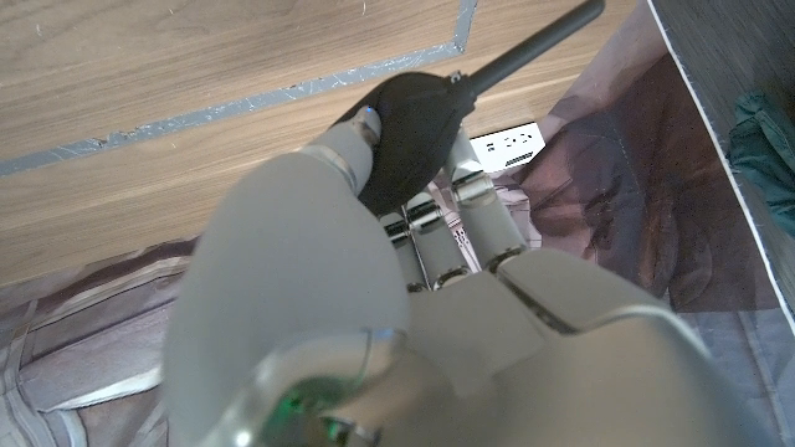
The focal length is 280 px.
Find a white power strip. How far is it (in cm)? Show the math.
Location: (506, 148)
Edges: (504, 131), (514, 166)
Apparent size = sqrt((514 - 504)**2 + (166 - 131)**2) = 36 px
True size ~ 6.5 cm
Depth = focal length * true size / apparent size = 280 * 6.5 / 36 = 50.6 cm
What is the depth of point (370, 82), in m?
0.308
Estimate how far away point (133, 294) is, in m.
0.477
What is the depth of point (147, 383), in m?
0.471
